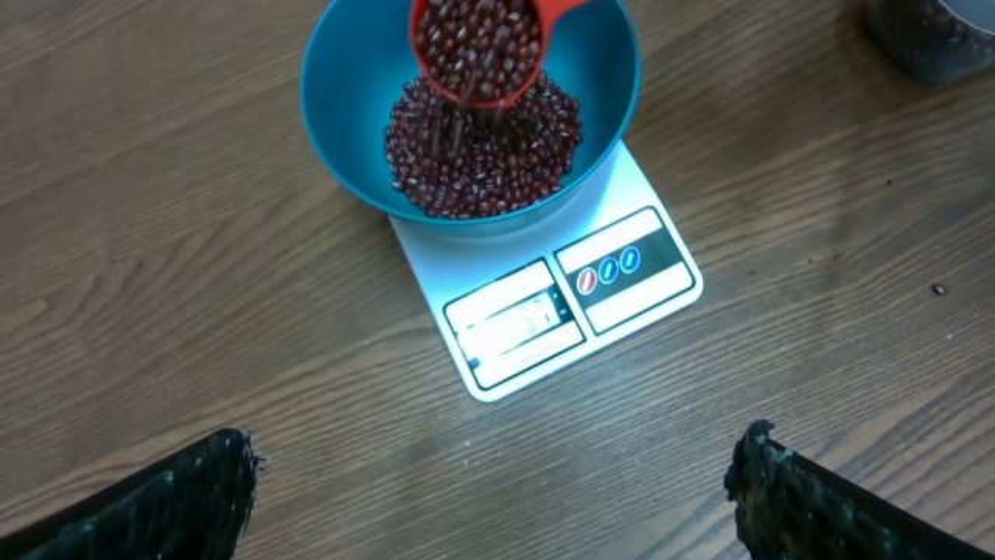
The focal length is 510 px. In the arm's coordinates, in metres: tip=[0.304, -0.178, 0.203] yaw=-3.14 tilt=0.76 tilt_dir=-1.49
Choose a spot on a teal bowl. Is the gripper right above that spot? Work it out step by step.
Teal bowl: pixel (361, 67)
Spot straight below the gripper: (521, 448)
Error right in the image ~ -0.090 m
Error up in the image ~ 0.205 m
Image right, in the arm's axes = (cos(yaw), sin(yaw)) = (cos(-3.14), sin(-3.14)) = (-1.000, -0.002)
Image up, in the arm's axes = (-sin(yaw), cos(yaw)) = (0.002, -1.000)
Move = error right * image right + error up * image up = -0.090 * (-1.000, -0.002) + 0.205 * (0.002, -1.000) = (0.090, -0.205) m
New position = tip + move = (0.304, -0.178) + (0.090, -0.205) = (0.394, -0.383) m
Distance to move = sqrt(0.090**2 + (-0.205)**2) = 0.224 m
Lined up (within 0.02 m)? 0.224 >= 0.02, so no
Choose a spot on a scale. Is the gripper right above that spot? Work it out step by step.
Scale: pixel (540, 293)
Spot straight below the gripper: (521, 448)
Error right in the image ~ 0.011 m
Error up in the image ~ 0.087 m
Image right, in the arm's axes = (cos(yaw), sin(yaw)) = (cos(-3.14), sin(-3.14)) = (-1.000, -0.002)
Image up, in the arm's axes = (-sin(yaw), cos(yaw)) = (0.002, -1.000)
Move = error right * image right + error up * image up = 0.011 * (-1.000, -0.002) + 0.087 * (0.002, -1.000) = (-0.011, -0.087) m
New position = tip + move = (0.304, -0.178) + (-0.011, -0.087) = (0.293, -0.265) m
Distance to move = sqrt((-0.011)**2 + (-0.087)**2) = 0.088 m
Lined up (within 0.02 m)? 0.088 >= 0.02, so no
